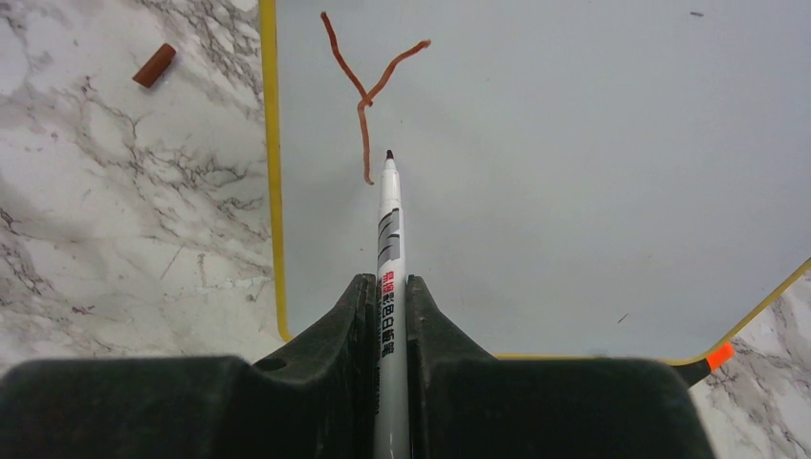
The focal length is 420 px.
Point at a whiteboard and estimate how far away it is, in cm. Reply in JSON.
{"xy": [592, 124], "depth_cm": 20.5}
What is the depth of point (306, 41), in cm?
17.2
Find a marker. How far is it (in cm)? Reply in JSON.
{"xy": [392, 439], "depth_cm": 9.9}
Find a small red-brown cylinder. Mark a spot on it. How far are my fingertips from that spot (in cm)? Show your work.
Where the fingertips would meet: at (393, 285), depth ≈ 14.9 cm
Small red-brown cylinder: at (153, 69), depth ≈ 33.2 cm
Ahead = object depth - fingertip depth = 33.2 - 14.9 = 18.3 cm
Right of the fingertips ≈ -20.1 cm
Down from the fingertips ≈ -15.1 cm
Straight-line distance = √(ahead² + right² + down²) = √(18.3² + (-20.1)² + (-15.1)²) = 31.1 cm
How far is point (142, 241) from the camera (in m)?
0.315
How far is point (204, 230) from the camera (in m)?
0.325
